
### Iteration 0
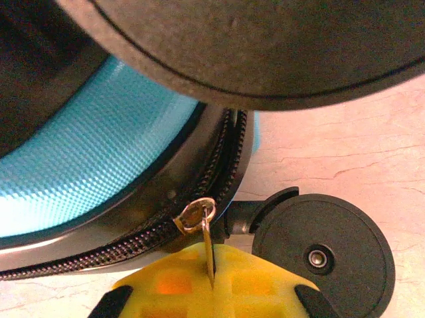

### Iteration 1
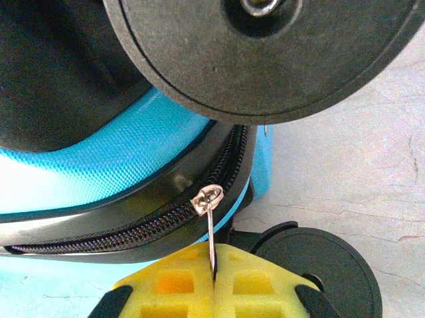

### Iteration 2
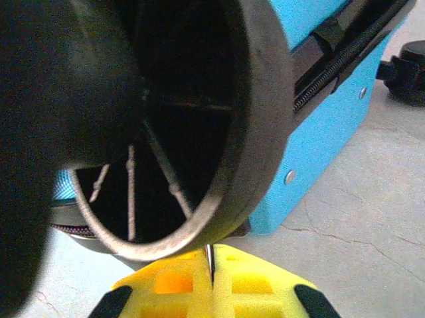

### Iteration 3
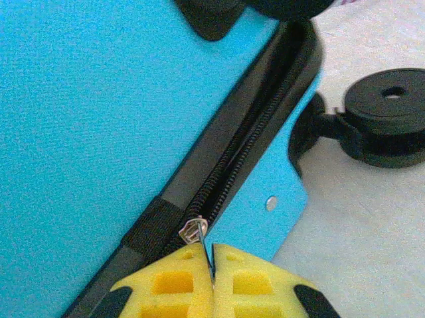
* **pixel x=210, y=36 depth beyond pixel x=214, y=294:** 3.0 cm.
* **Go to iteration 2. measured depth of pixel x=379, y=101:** 26.3 cm.
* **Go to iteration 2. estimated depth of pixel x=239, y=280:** 7.2 cm.
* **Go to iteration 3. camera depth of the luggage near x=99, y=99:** 7.6 cm.
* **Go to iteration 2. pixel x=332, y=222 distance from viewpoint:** 18.7 cm.
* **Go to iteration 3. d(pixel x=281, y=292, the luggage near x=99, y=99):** 7.1 cm.
